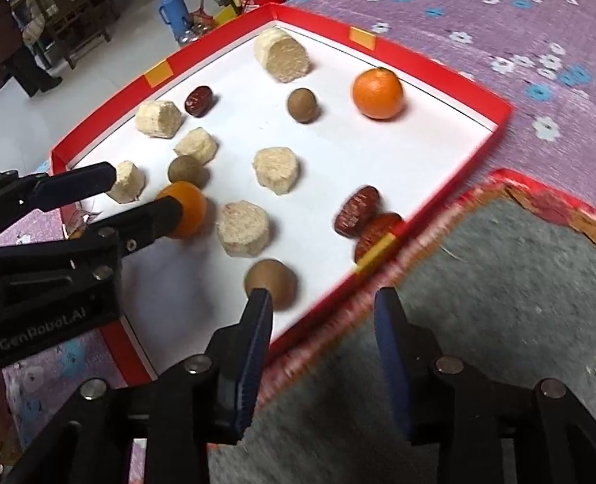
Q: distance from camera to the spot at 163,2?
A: Close to 163 centimeters.
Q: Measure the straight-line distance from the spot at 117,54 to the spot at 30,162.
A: Looks like 101 centimeters.
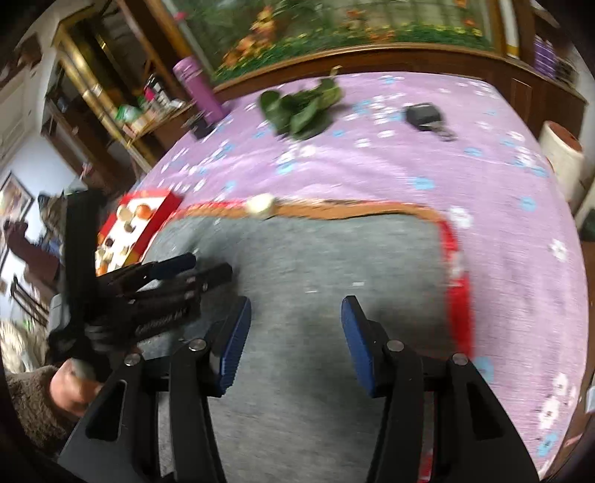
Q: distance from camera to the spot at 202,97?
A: Close to 50 centimeters.
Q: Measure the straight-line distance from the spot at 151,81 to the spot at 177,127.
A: Looks like 62 centimeters.
